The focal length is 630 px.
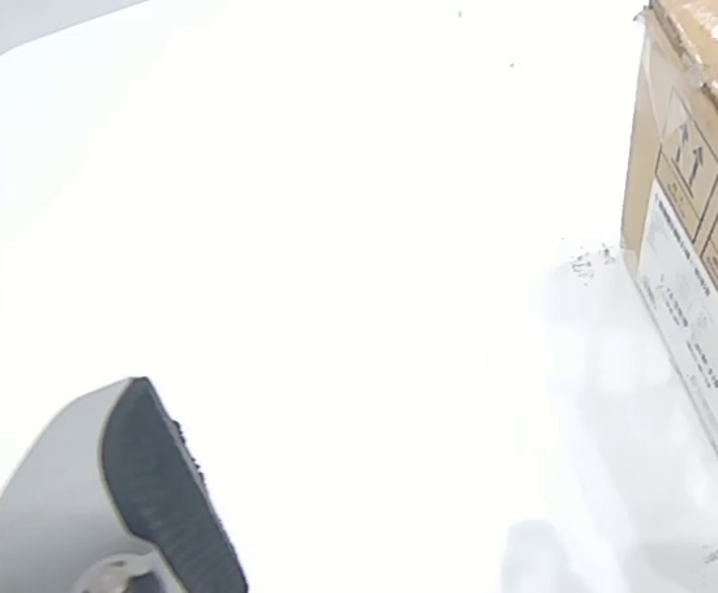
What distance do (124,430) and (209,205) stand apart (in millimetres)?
335

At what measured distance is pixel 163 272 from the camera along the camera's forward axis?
0.42 metres

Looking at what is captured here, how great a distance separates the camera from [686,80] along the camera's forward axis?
0.18 m

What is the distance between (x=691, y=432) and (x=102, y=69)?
0.46 metres

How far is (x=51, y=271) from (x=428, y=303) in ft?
0.82

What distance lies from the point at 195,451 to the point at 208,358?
5.4 cm

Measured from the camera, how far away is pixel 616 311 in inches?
12.57

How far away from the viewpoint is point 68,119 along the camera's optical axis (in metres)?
0.49

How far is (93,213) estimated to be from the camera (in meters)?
0.45

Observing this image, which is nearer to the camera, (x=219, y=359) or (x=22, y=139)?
(x=219, y=359)

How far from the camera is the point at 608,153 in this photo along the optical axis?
1.165 feet

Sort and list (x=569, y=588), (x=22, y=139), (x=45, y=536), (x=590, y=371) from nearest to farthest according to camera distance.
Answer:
(x=45, y=536), (x=569, y=588), (x=590, y=371), (x=22, y=139)

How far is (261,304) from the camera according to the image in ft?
1.27

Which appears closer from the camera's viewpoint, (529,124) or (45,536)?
(45,536)

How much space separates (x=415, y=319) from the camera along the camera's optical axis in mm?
354

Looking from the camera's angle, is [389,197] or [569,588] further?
[389,197]

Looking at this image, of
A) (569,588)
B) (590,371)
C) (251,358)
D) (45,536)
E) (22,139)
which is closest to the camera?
(45,536)

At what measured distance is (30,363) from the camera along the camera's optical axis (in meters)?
0.42

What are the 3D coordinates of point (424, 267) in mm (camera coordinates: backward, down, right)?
(-364, -17, 38)

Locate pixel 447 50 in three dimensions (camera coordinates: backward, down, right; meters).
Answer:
(-0.414, -0.154, 0.056)

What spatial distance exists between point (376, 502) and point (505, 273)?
0.472ft

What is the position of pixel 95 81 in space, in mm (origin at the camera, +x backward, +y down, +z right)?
(-493, -146, -180)

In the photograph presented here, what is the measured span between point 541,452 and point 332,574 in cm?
12.6
